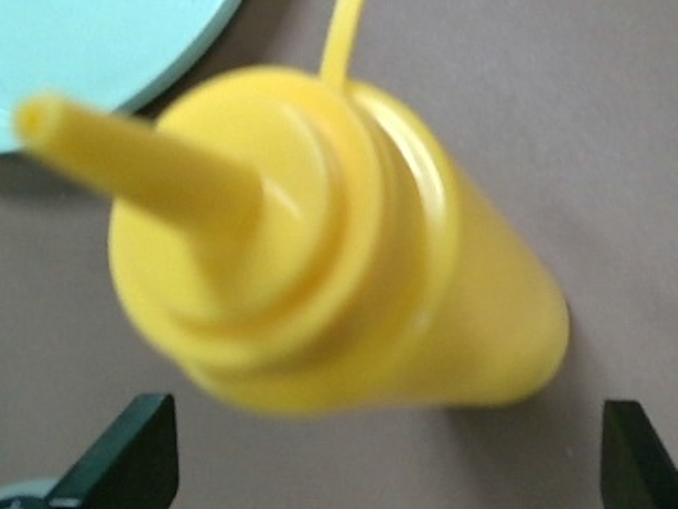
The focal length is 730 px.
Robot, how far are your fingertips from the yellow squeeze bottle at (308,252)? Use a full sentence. Right now, the yellow squeeze bottle at (308,252) is 9.7 cm from the gripper tips.
